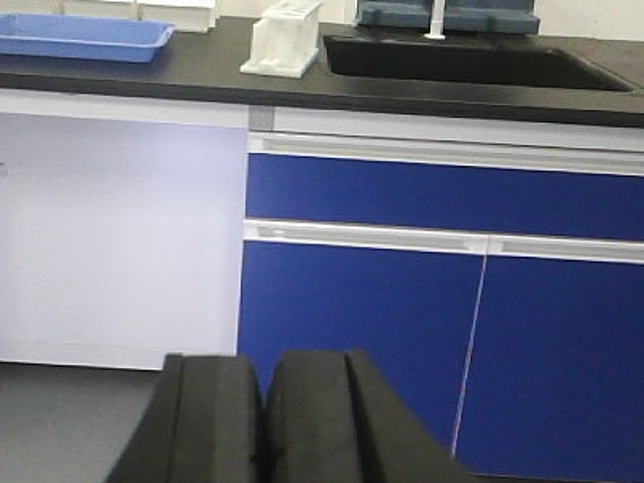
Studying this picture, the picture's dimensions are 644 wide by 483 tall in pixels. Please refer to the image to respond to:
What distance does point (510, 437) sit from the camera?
141.1cm

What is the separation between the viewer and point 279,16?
1202 millimetres

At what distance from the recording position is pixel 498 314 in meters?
1.318

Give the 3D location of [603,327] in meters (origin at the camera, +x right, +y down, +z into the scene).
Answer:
(0.453, 0.138, 1.331)

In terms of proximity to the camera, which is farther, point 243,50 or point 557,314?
point 243,50

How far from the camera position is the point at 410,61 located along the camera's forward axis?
64.87 inches

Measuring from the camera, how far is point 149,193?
1585mm

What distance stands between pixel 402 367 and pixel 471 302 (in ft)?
0.532

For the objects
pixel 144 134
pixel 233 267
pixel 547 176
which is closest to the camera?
pixel 547 176

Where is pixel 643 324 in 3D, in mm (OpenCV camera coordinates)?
(514, 132, 1331)

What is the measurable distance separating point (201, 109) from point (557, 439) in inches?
32.61

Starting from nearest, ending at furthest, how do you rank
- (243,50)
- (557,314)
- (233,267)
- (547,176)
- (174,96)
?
(174,96) → (547,176) → (557,314) → (243,50) → (233,267)

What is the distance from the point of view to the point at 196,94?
3.729 feet

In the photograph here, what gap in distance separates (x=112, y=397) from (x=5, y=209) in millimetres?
459

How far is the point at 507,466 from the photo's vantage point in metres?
1.434

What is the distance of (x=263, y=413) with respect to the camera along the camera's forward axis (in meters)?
0.102

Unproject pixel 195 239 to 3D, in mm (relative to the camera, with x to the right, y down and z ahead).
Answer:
(-264, -2, 1629)

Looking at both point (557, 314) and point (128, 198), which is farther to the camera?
point (128, 198)

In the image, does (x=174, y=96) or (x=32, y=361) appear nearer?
(x=174, y=96)

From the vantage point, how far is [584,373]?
1363 millimetres

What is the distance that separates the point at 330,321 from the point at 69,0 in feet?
2.697

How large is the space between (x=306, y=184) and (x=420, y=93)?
21.9 centimetres

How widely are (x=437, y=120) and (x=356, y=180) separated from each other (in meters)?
0.152
